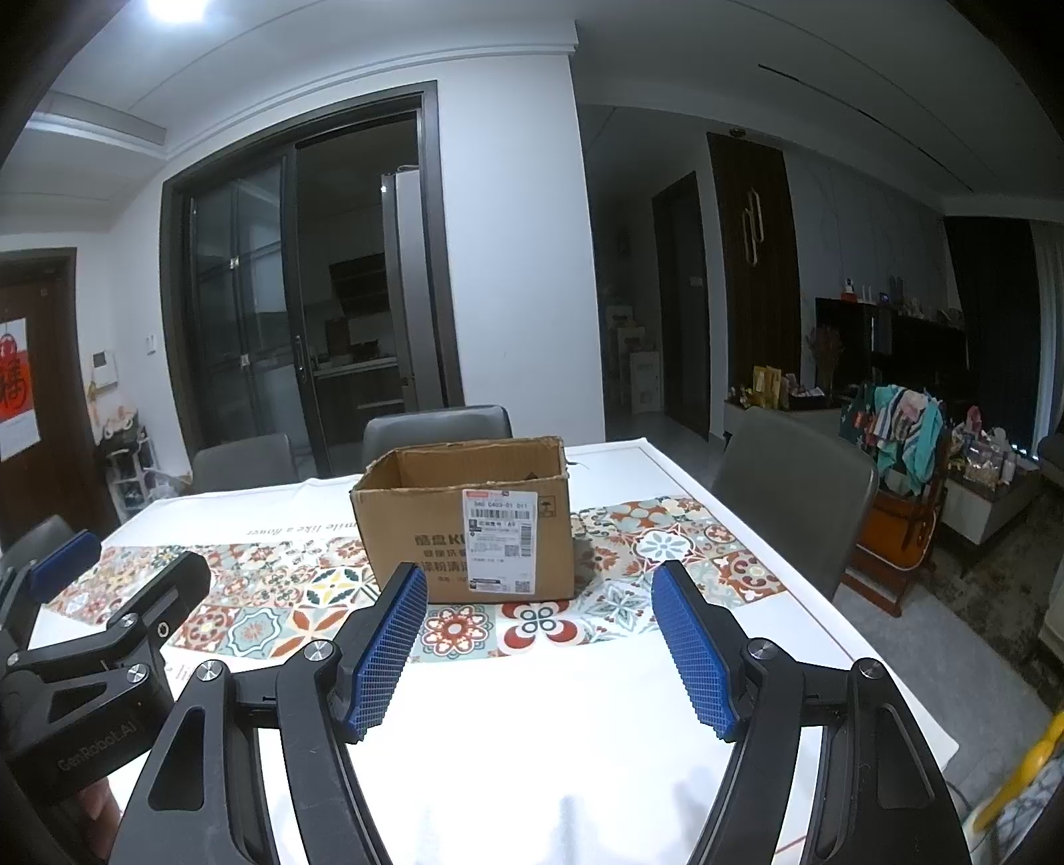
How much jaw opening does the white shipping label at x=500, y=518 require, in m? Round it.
Around 0.07 metres
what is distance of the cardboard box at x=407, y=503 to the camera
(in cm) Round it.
Around 40 centimetres
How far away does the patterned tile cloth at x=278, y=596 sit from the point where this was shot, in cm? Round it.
Around 46 centimetres
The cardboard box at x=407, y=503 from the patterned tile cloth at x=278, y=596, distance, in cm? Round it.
Around 28 centimetres
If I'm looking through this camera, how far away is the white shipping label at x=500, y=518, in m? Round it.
Around 0.40 metres
